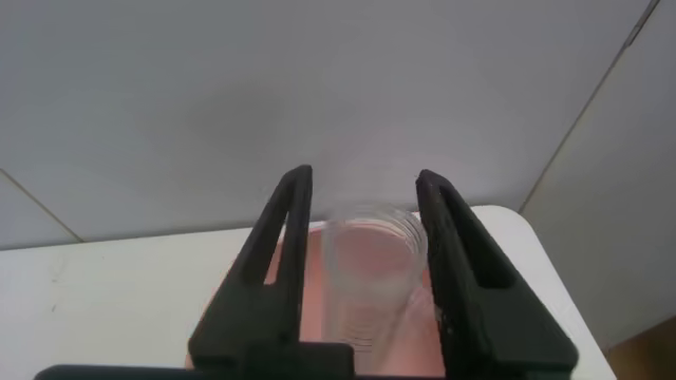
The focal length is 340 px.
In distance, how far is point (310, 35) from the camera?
179 millimetres

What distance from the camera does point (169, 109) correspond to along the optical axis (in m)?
0.202

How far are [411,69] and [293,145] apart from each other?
90 millimetres

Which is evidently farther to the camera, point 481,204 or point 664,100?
point 481,204

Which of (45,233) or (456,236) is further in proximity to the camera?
(45,233)

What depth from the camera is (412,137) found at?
0.794 feet

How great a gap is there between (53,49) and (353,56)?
0.152m

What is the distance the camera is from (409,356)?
0.692 ft

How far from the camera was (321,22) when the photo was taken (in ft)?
0.572

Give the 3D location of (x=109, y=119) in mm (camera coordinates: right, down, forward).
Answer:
(-135, -44, 203)

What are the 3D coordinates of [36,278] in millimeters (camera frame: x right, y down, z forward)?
(-236, 67, 268)

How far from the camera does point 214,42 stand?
0.176 meters

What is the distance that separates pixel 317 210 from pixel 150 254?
0.462ft

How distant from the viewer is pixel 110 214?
10.56 inches

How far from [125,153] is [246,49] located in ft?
0.371

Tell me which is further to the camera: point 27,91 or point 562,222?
point 562,222

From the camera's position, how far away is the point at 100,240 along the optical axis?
0.292m

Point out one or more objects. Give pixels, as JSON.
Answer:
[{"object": "empty clear ridged test tube", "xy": [369, 277]}]
